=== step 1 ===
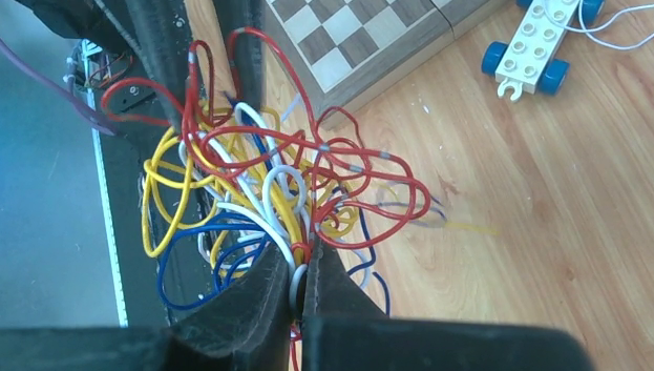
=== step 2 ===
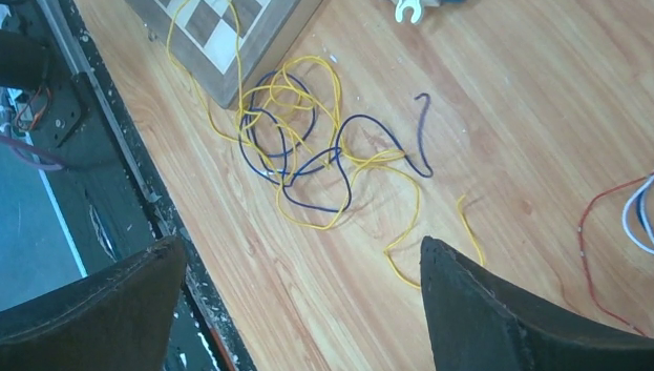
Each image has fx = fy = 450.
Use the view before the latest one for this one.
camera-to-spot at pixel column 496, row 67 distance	36.8 cm.
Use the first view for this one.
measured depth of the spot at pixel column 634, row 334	31.4 cm.
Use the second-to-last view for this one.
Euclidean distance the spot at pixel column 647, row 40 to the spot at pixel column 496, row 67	11.1 cm.
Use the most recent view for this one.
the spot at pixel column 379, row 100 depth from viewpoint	33.3 cm.
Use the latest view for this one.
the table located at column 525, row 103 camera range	28.7 cm.
